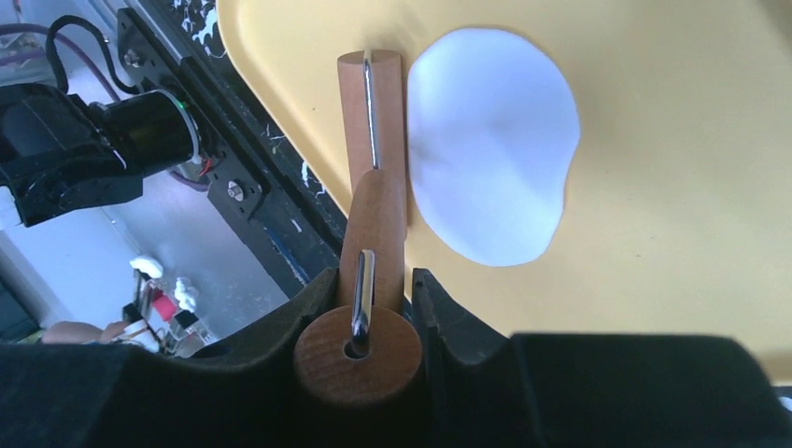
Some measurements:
Which side of the frame, left or right, is free of the yellow tray at <672, 187>?
(A) right (B) left

B

Turning the camera which way, right or left, would succeed in moving the yellow tray at <672, 187> toward the centre of the frame?
(A) left (B) right

B

